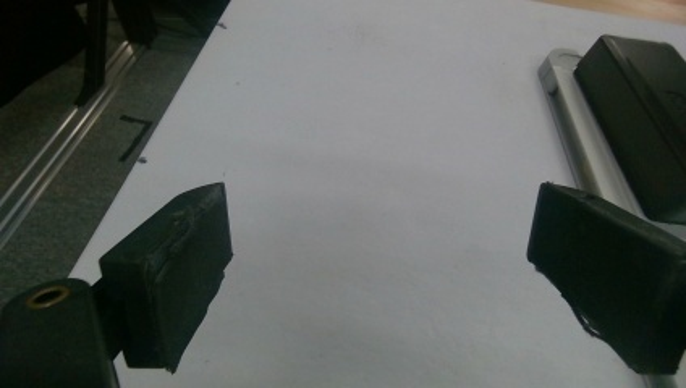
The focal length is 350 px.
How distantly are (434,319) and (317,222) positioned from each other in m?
0.07

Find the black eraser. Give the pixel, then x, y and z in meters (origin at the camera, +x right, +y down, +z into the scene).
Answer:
(639, 113), at (0.165, -0.045, 0.194)

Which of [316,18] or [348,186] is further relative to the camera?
[316,18]

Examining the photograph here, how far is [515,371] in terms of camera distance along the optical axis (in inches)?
5.35

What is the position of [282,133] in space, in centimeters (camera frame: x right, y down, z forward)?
(-3.4, -3.4, 19.4)

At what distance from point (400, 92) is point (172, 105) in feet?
0.45

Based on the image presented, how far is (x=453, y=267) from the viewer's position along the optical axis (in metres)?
0.16

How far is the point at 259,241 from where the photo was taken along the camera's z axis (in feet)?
0.51

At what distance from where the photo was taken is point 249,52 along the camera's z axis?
233mm

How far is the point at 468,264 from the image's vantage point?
16.1cm

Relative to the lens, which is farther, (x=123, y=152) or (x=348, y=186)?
(x=123, y=152)

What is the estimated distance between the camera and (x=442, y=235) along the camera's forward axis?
0.17 meters

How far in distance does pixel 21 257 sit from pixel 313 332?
3.018ft

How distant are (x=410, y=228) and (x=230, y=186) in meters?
0.09

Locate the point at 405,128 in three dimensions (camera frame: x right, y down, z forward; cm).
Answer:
(3.7, -3.9, 20.9)

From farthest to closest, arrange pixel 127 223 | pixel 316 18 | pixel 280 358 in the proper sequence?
pixel 316 18
pixel 127 223
pixel 280 358

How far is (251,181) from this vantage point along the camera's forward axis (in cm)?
17.3

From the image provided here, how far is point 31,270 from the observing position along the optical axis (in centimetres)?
73.7
